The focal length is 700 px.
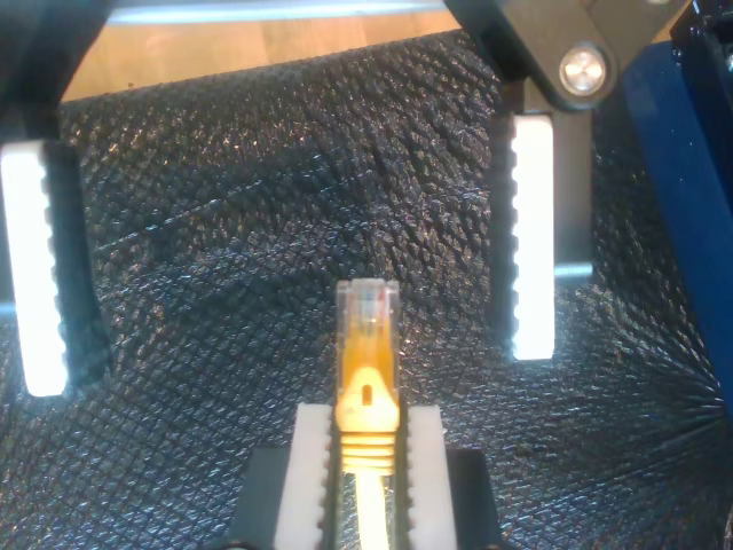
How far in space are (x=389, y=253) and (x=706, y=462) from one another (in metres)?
0.250

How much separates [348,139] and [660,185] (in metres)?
0.252

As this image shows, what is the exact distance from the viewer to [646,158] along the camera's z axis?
1.666ft

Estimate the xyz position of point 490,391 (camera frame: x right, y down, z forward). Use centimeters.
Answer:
(7.7, 7.9, 46.4)

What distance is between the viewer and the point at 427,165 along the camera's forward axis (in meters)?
0.487

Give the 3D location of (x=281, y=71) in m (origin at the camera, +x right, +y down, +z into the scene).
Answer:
(-0.066, -0.141, 0.492)

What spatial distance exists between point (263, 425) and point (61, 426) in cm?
12.6

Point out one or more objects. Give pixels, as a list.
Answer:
- plug (367, 345)

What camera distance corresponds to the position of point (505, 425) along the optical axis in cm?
46.0

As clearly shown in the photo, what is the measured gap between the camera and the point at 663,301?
487 mm

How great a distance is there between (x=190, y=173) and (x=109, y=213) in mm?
58

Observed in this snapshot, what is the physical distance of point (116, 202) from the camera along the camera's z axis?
0.462 meters

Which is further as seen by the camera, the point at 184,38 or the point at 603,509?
the point at 184,38

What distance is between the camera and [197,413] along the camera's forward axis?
0.447m

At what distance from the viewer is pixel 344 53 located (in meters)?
0.502

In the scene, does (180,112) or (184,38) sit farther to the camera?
(184,38)

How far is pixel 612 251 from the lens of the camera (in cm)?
48.9

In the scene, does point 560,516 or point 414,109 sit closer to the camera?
point 560,516
